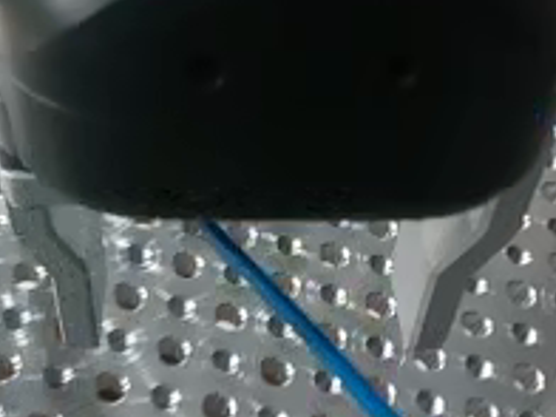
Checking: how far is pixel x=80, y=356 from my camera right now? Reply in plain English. Pixel x=80, y=356 is at a depth of 8.6 inches.
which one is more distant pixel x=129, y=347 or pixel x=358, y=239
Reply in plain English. Between pixel x=129, y=347 and pixel x=358, y=239, the one lying at greater depth is pixel x=358, y=239.
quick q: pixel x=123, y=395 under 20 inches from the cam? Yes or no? Yes.
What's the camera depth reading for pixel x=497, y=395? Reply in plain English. The photo places pixel x=497, y=395 at a depth of 9.5 inches.
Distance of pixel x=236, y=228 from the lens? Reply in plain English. Relative to the camera, pixel x=236, y=228 sits at a depth of 10.0 inches.
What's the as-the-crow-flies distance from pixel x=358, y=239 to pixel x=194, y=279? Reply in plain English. Straight-line distance, pixel x=358, y=239 to pixel x=194, y=279: 2.1 inches.
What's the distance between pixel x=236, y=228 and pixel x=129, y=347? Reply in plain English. The segment joining pixel x=236, y=228 and pixel x=129, y=347 has a length of 2.0 inches.
